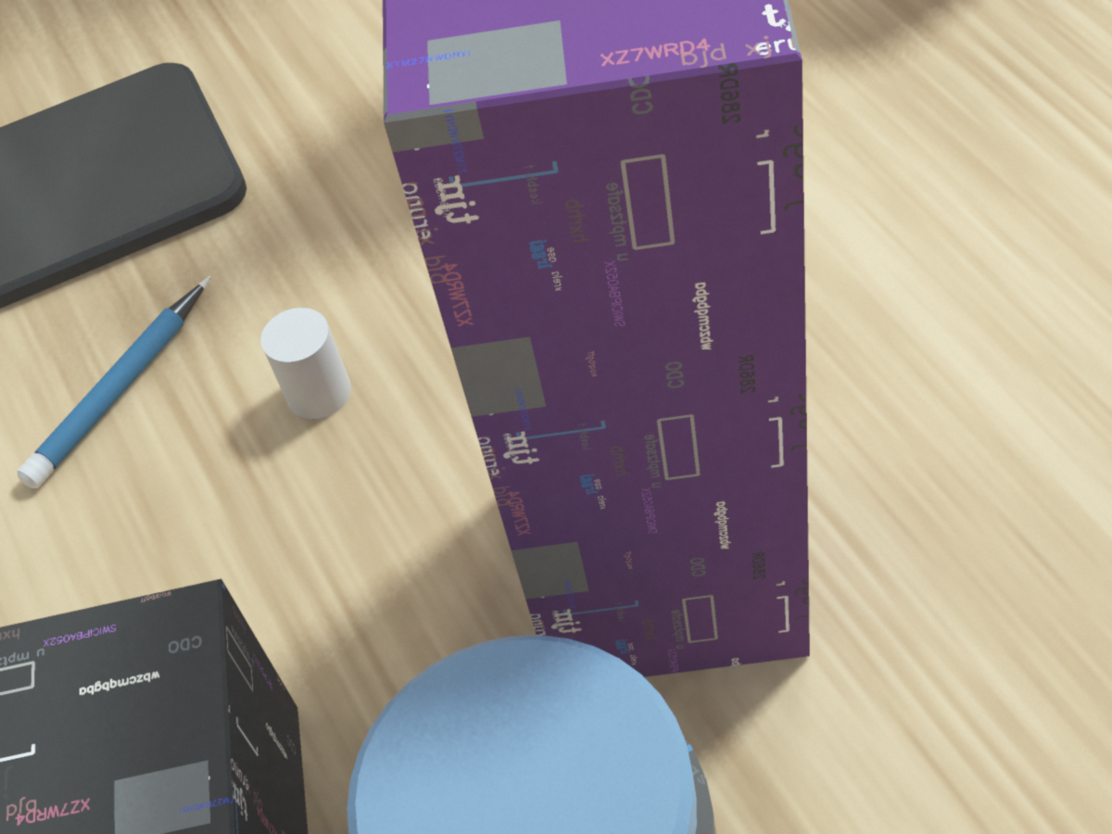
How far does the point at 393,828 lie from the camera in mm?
285

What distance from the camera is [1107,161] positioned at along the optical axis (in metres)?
0.48

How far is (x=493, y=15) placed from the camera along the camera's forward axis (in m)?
0.26

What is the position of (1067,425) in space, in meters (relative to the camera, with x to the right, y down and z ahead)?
(0.136, 0.002, 0.428)

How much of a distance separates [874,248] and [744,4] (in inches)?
9.12

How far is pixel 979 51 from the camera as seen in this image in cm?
51.6

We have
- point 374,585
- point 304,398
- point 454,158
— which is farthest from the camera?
point 304,398

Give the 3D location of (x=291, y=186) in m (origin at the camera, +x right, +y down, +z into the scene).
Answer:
(-0.086, -0.075, 0.521)

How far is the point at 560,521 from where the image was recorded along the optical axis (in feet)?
1.12

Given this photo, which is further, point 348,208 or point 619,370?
point 348,208

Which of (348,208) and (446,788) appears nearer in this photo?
(446,788)

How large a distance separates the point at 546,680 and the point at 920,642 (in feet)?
0.44

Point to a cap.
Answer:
[306, 362]

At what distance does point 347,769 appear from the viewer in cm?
39.7

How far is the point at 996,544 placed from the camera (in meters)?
0.41

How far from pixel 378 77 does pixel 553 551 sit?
251 mm

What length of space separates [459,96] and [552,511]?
4.50 inches

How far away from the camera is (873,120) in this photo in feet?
1.65
